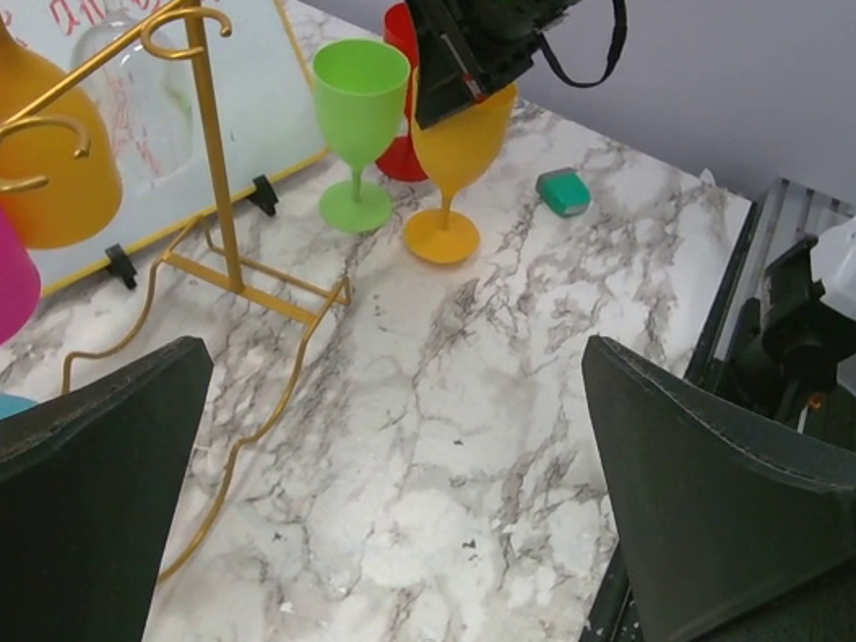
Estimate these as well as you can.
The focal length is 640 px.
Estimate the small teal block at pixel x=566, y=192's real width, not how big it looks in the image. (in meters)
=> 0.05m.
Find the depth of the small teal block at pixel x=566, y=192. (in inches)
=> 27in.
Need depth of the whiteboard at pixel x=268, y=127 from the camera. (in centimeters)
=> 63cm.
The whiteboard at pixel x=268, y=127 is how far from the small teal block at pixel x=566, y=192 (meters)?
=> 0.32m.
